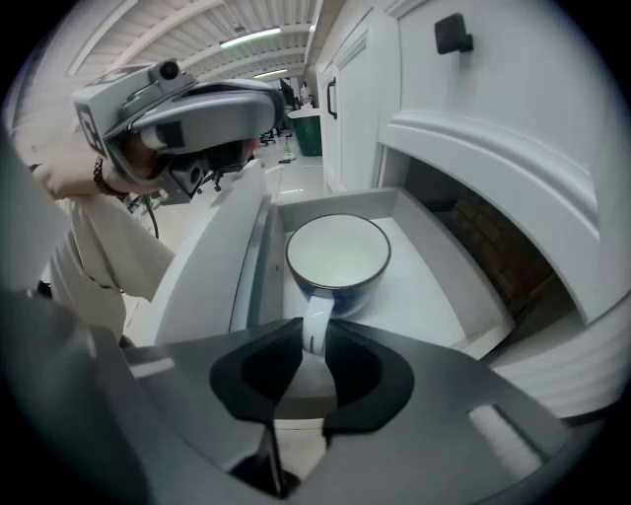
Point to the drawer floor. If it isn't there, say none.
column 430, row 291

Camera distance of the spot at pixel column 436, row 157 (cm)?
About 9.6 cm.

Need depth of the spot at pixel column 247, row 247 from the camera. [cm]
About 15.2 cm.

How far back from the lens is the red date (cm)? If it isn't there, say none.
none

